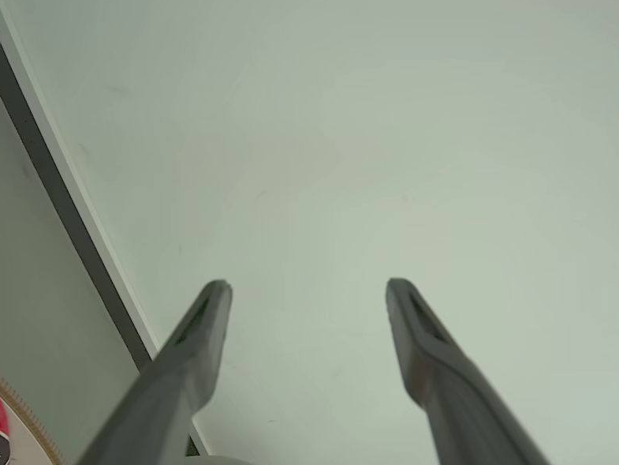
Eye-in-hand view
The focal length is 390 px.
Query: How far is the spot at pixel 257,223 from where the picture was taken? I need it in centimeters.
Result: about 68.4 centimeters
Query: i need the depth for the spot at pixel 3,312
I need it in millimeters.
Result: about 543 millimeters
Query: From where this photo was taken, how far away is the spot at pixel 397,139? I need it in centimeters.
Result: about 62.1 centimeters
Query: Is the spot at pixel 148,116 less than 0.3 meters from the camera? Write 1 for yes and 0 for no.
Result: 0
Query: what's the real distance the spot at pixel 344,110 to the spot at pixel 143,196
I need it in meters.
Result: about 0.371 meters
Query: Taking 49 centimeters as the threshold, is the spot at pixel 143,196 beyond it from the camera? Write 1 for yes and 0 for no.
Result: 1
